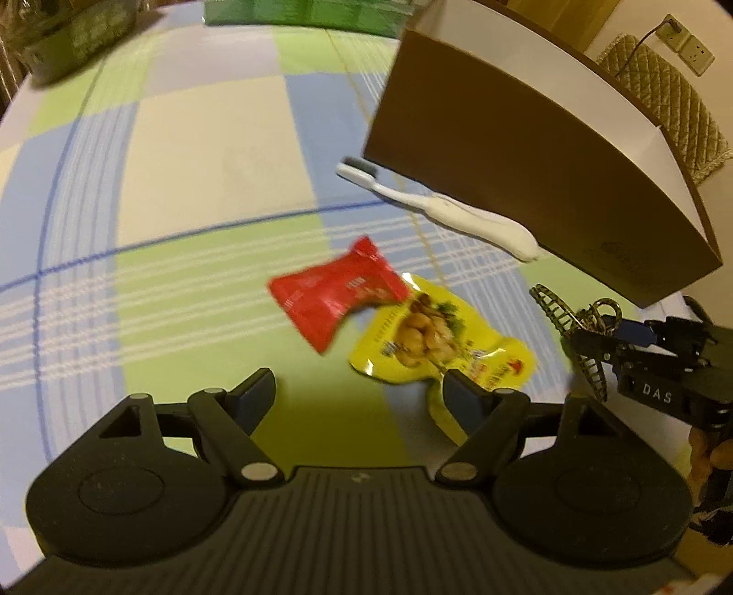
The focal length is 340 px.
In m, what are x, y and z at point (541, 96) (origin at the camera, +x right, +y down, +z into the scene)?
(0.108, -0.118, 0.159)

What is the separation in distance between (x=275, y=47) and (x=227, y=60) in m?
0.060

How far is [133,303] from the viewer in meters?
0.176

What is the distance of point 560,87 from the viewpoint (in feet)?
1.032

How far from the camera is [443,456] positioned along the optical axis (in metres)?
0.186

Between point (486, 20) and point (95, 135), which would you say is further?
point (486, 20)

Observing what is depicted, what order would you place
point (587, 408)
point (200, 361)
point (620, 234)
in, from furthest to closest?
point (620, 234) > point (200, 361) > point (587, 408)

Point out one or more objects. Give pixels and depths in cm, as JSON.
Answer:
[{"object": "red packet", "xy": [334, 297], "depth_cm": 19.2}, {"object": "checked cloth", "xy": [206, 151], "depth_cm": 23.1}, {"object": "yellow snack packet", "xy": [435, 338], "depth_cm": 19.7}]

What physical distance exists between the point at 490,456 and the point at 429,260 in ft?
0.607

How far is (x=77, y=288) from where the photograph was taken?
168 millimetres

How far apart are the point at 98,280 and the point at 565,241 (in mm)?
357

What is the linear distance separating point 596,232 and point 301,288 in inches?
9.21

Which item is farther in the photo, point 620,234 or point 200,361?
point 620,234

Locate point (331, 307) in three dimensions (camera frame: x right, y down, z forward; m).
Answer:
(-0.017, 0.008, 0.190)

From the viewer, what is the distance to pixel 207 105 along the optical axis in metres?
0.250

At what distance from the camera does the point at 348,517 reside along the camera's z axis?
0.165 ft

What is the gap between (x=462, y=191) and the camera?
10.00 inches

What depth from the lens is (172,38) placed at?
11.21 inches
